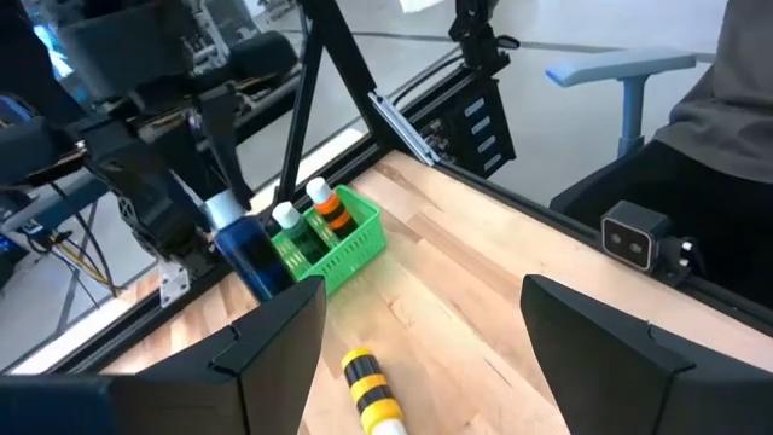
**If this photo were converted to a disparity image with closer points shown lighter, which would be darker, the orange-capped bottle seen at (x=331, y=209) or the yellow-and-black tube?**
the orange-capped bottle

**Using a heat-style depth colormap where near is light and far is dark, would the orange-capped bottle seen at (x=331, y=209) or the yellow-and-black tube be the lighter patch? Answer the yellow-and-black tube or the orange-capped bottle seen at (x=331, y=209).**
the yellow-and-black tube

